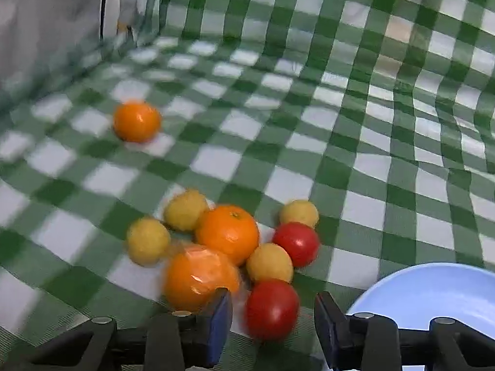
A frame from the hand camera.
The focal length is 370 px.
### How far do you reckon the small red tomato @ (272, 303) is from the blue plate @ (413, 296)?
Approx. 9.9 centimetres

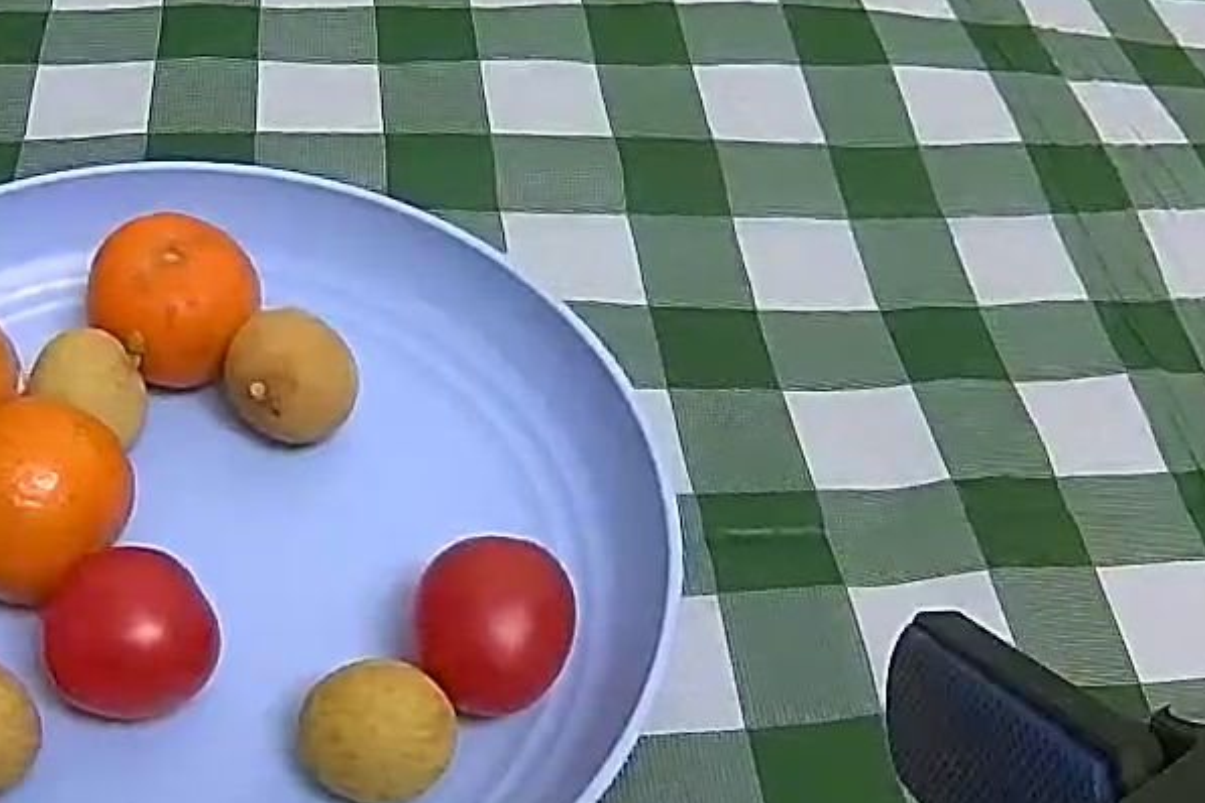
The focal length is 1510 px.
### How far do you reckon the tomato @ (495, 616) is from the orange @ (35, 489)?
Approx. 8.5 centimetres

